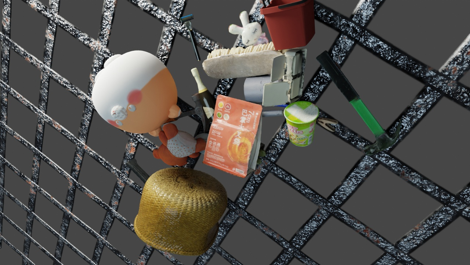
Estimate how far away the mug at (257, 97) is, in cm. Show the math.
Endpoints: (253, 77), (268, 116)
Physical size ≈ 12.6 cm
Size in pixels = √((268 - 253)² + (116 - 77)²) = 42 px
Focal length ≈ 340 px
Depth = focal length · physical size / size in pixels = 340 · 12.6 / 42 = 102.0 cm
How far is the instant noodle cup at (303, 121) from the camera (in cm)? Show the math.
Endpoints: (301, 101), (301, 146)
Physical size ≈ 13.3 cm
Size in pixels = 146 - 101 = 45 px
Depth = focal length · physical size / size in pixels = 340 · 13.3 / 45 = 100.5 cm
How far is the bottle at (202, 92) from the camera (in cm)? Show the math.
Endpoints: (191, 69), (212, 120)
Physical size ≈ 18.4 cm
Size in pixels = √((212 - 191)² + (120 - 69)²) = 55 px
Depth = focal length · physical size / size in pixels = 340 · 18.4 / 55 = 113.7 cm
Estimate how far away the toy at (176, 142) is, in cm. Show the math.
Endpoints: (158, 136), (199, 155)
Physical size ≈ 15.3 cm
Size in pixels = √((199 - 158)² + (155 - 136)²) = 45 px
Depth = focal length · physical size / size in pixels = 340 · 15.3 / 45 = 115.6 cm
